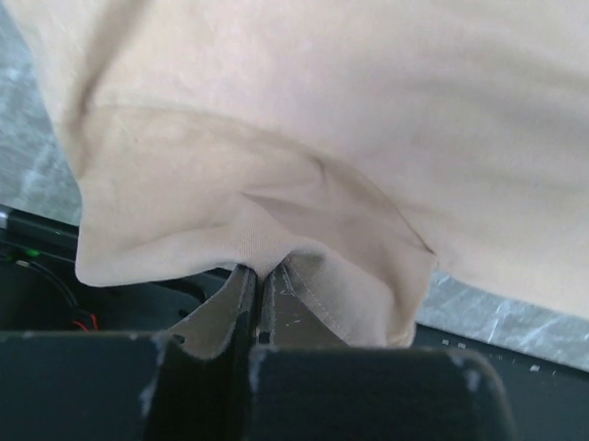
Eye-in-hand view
Prompt: In the actual world, the spot at (x=573, y=434) is how far from the spot at (x=374, y=32)? Answer in centimetres.
Response: 30.1

Prompt: What distance is the spot at (x=489, y=2) from the camera at? Answer in centimetres.
Response: 16.5

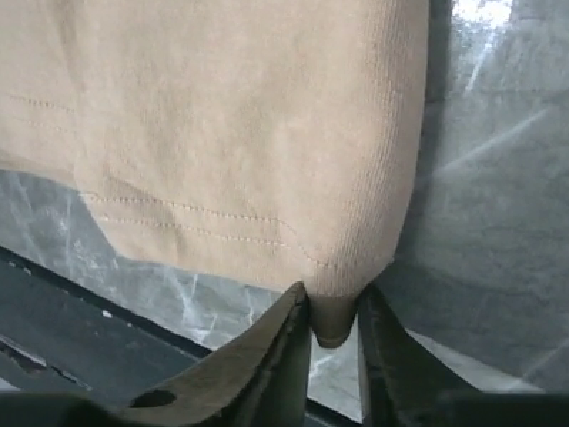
Prompt: In the actual world, the spot at (x=414, y=67) is how far from the spot at (x=84, y=42)? Answer in centimetres.
Response: 9.4

Prompt: What distance is the spot at (x=414, y=67) from the camera at? Answer in centimetres.
Response: 10.3

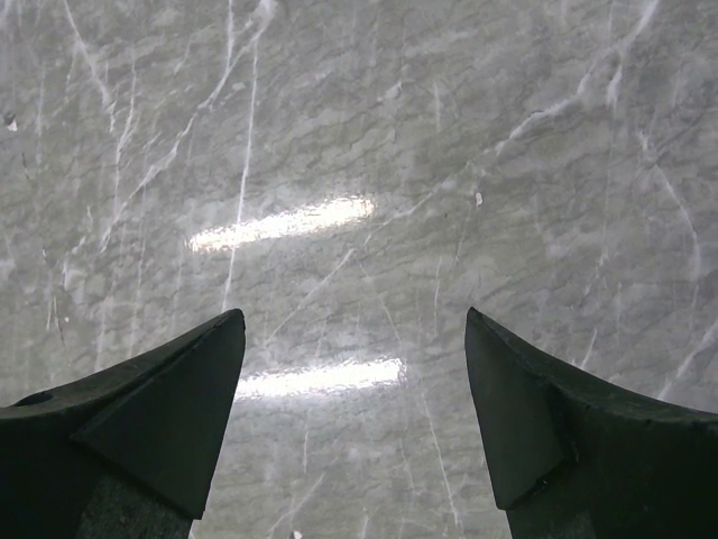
Prompt: In the actual world, the spot at (x=663, y=263) is how far from the spot at (x=380, y=124)? Answer in centimetres.
Response: 17.9

Prompt: What distance is the spot at (x=396, y=53) from the camera at? Answer in centimetres.
Response: 26.5

